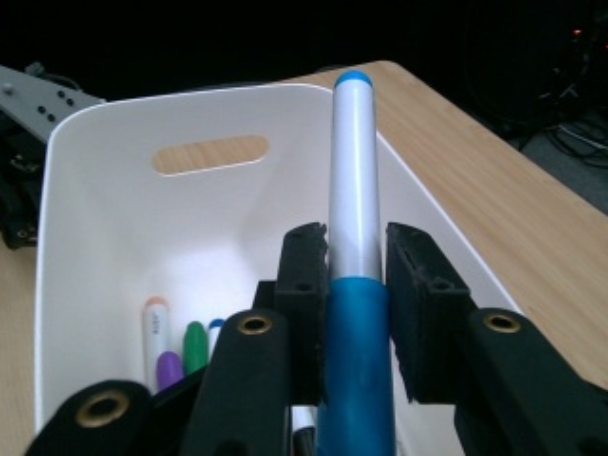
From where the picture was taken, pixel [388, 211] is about 25.7 cm away.
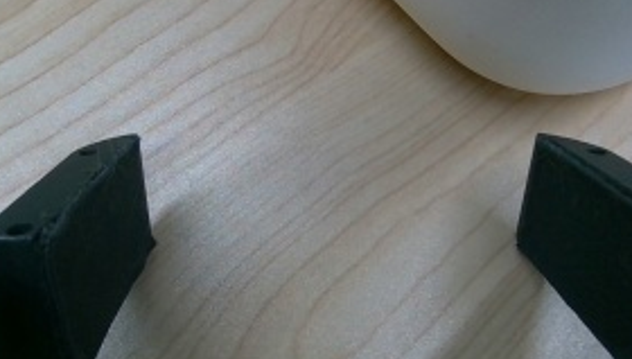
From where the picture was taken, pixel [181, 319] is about 11.1 cm away.
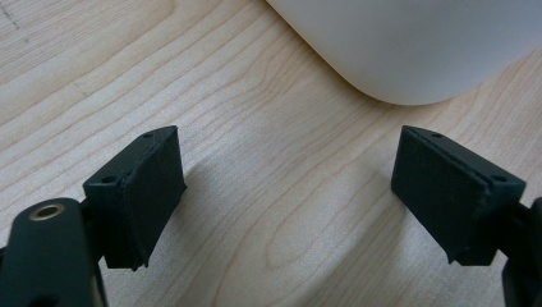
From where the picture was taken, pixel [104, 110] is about 12.7 cm away.
